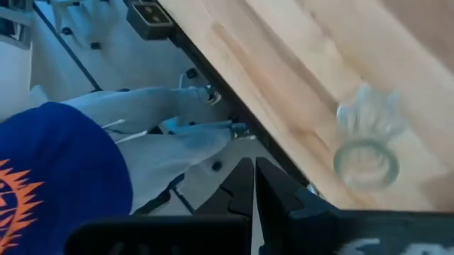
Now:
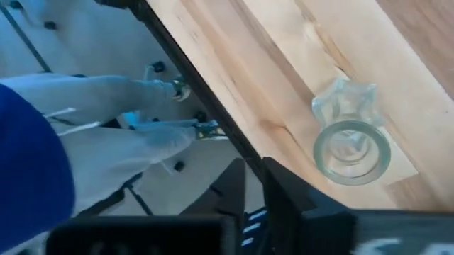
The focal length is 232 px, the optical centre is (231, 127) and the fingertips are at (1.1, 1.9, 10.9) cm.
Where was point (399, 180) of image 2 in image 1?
[429, 179]
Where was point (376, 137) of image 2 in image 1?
[385, 151]
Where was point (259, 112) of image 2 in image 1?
[288, 122]
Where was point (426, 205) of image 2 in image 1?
out of view
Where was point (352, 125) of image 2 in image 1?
[366, 141]
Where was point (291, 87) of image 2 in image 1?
[317, 97]
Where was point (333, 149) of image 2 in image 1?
[353, 159]
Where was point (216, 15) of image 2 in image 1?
[245, 40]
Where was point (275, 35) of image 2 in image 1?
[299, 53]
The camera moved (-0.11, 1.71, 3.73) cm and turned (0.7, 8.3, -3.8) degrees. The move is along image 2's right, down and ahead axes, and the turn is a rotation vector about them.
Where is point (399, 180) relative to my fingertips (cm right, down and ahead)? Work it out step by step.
Match in image 1: (429, 179)
Lens distortion: small
With the camera's turn undone = (429, 179) rotated by (-0.7, -8.3, 3.8) degrees = (374, 187)
Parallax in x = 374 - 399 = -25 px
Pixels from centre = 374 - 231 = 143 px
Depth = (focal length × move right - pixels from centre × move ahead) / parallax = (232 × (-0.11) - 143 × 3.73) / (-25) = (-25.52 - 533.39) / (-25) = -558.91 / (-25) = 22.4 cm
Right of the camera ≈ 16.5 cm
Down from the camera ≈ 5.2 cm
Offset = (right, down, depth) - fingertips = (16.5, 5.2, 22.4) - (1.1, 1.9, 10.9) = (15.4, 3.3, 11.5) cm
Between the fingers? no
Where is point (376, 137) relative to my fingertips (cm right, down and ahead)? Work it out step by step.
Match in image 1: (385, 151)
Lens distortion: small
With the camera's turn undone = (385, 151) rotated by (-0.7, -8.3, 3.8) degrees = (339, 160)
Parallax in x = 339 - 376 = -37 px
Pixels from centre = 339 - 231 = 108 px
Depth = (focal length × move right - pixels from centre × move ahead) / parallax = (232 × (-0.11) - 108 × 3.73) / (-37) = (-25.52 - 402.84) / (-37) = -428.36 / (-37) = 11.6 cm
Right of the camera = (x - centre x) × depth / focal length = (376 - 231) × 11.6 / 232 = 7.2 cm
Down from the camera = (y - centre y) × depth / focal length = (137 - 127) × 11.6 / 232 = 0.5 cm
Offset = (right, down, depth) - fingertips = (7.2, 0.5, 11.6) - (1.1, 1.9, 10.9) = (6.1, -1.4, 0.7) cm
Between the fingers? no
